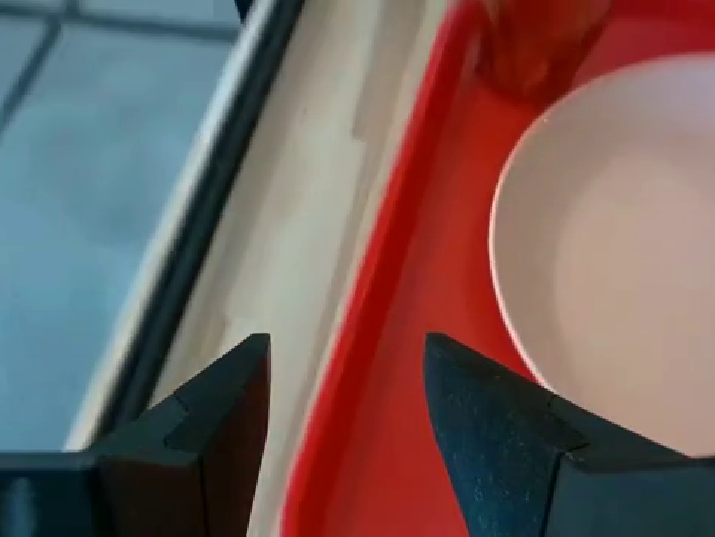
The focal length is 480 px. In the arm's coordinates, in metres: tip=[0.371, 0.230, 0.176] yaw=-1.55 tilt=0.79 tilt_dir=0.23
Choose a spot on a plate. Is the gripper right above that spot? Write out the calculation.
Plate: at (635, 245)
Where the gripper would land: (393, 433)
Gap right in the picture ≈ 0.146 m
Gap up in the picture ≈ 0.099 m
Picture right, in the arm's axes = (cos(yaw), sin(yaw)) = (cos(-1.55), sin(-1.55)) = (0.021, -1.000)
Picture up, in the arm's axes = (-sin(yaw), cos(yaw)) = (1.000, 0.021)
Move = gap right × picture right + gap up × picture up = 0.146 × (0.021, -1.000) + 0.099 × (1.000, 0.021) = (0.102, -0.144) m
Target = tip + move = (0.371, 0.230) + (0.102, -0.144) = (0.473, 0.086) m
Length of the move = √(0.102² + (-0.144)²) = 0.176 m
Lined up (within 0.02 m)? 0.176 ≥ 0.02, so no
